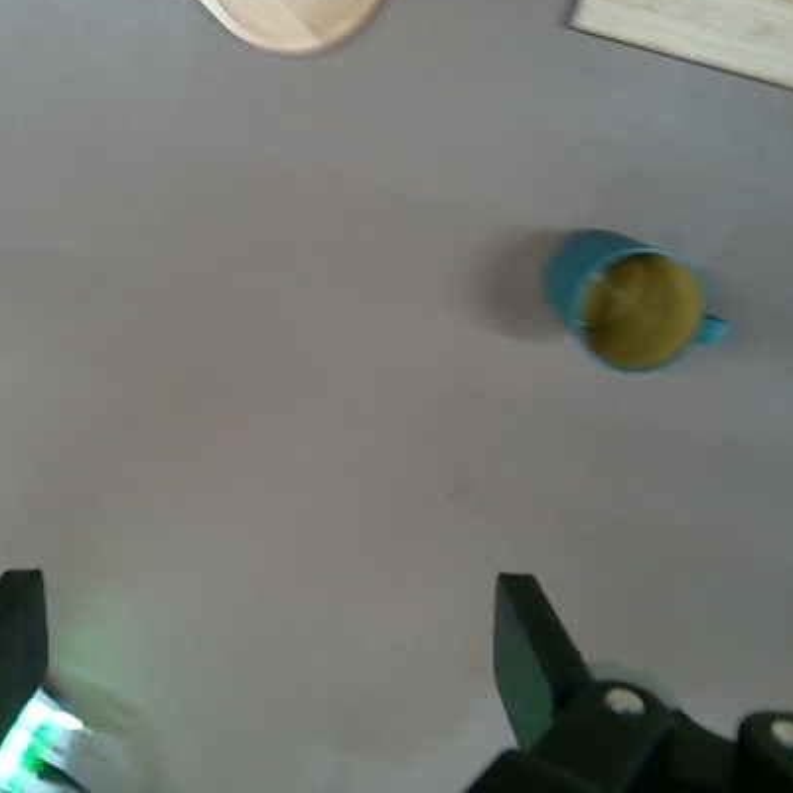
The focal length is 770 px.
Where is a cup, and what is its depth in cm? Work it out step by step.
Pixel: (624, 294)
Endpoints: (589, 230), (669, 362)
Size in pixels = sqrt((669 - 589)^2 + (362 - 230)^2) = 154 px
Actual size ≈ 10.8 cm
Distance = focal length * actual size / size in pixels = 770 * 10.8 / 154 = 54.0 cm
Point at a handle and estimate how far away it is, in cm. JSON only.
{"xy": [713, 330], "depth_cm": 55.6}
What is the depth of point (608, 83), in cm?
53.6
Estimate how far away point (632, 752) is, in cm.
9.4
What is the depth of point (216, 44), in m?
0.545
